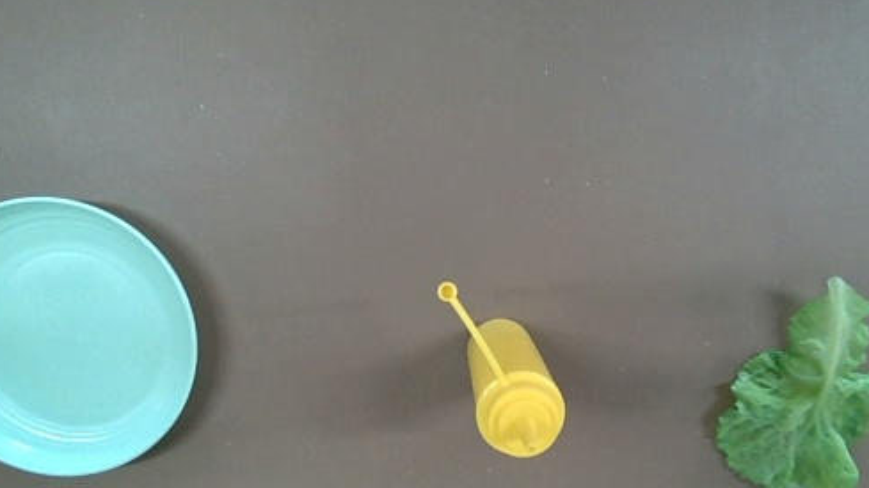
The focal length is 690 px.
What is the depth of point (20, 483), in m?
0.516
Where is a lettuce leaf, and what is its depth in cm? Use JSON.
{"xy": [805, 396], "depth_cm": 49.1}
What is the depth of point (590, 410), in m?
0.512
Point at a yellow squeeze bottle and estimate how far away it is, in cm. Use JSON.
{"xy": [521, 412], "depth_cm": 35.2}
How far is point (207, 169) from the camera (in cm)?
47.9
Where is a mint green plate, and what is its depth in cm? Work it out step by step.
Location: (50, 323)
Opposite edges: (52, 197), (52, 474)
Apparent span = 474 − 197 = 277 px
Real span ≈ 19.9 cm
Distance from the camera = focal length × real span ÷ apparent span = 690 × 19.9 ÷ 277 = 49.6 cm
